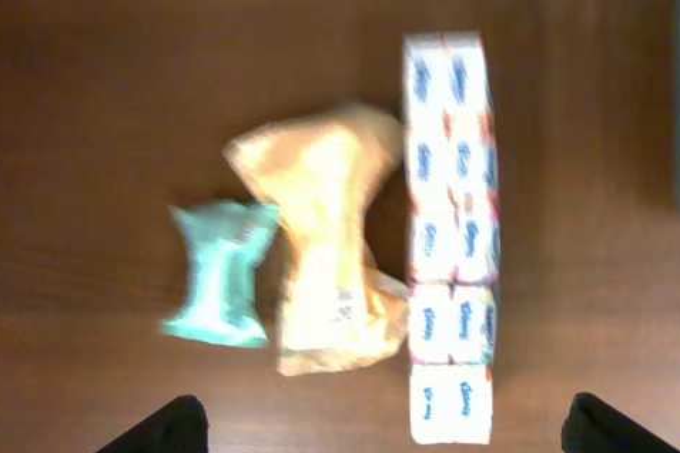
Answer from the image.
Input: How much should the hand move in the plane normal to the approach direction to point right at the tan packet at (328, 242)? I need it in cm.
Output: To center the tan packet at (328, 242) on the tool axis, the gripper moves 6.0 centimetres left and 8.2 centimetres down.
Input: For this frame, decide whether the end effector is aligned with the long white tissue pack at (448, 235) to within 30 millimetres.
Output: No
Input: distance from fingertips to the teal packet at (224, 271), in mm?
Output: From the fingertips, the distance to the teal packet at (224, 271) comes to 312 millimetres.
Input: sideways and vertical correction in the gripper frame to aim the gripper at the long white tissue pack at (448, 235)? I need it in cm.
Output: Aligning the claw with the long white tissue pack at (448, 235) in the gripper's frame takes 3.1 centimetres right and 5.6 centimetres down.
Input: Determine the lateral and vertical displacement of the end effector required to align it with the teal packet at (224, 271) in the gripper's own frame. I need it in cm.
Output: In the gripper's own frame, pointing the fingers straight at the teal packet at (224, 271) calls for a shift of 14.4 centimetres left and 10.1 centimetres down.
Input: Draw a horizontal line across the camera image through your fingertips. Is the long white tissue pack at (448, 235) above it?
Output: Yes.
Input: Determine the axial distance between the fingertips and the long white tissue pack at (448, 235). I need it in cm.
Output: The gripper's remaining advance to be level with the long white tissue pack at (448, 235) is 22.6 centimetres.
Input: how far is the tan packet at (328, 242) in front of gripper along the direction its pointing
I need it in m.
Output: In the gripper's forward direction, the gap from the tips to the tan packet at (328, 242) measures 0.269 metres.
